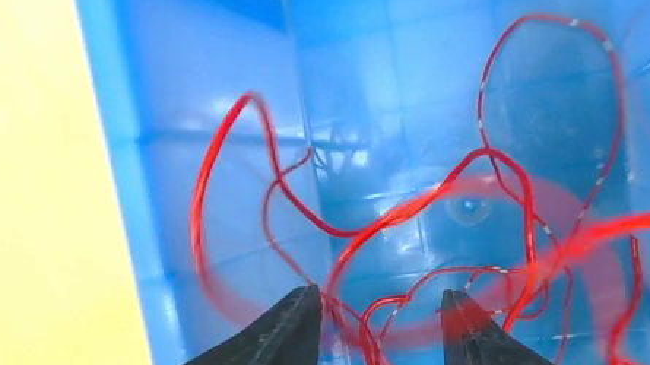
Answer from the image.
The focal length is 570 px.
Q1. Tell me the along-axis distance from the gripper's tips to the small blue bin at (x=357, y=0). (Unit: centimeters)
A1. Something like 13.6 centimetres.

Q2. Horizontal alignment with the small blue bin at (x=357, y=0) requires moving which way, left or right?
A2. Left for the small blue bin at (x=357, y=0).

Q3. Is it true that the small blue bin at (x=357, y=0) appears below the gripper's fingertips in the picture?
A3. No.

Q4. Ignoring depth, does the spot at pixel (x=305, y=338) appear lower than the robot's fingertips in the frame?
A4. Yes.

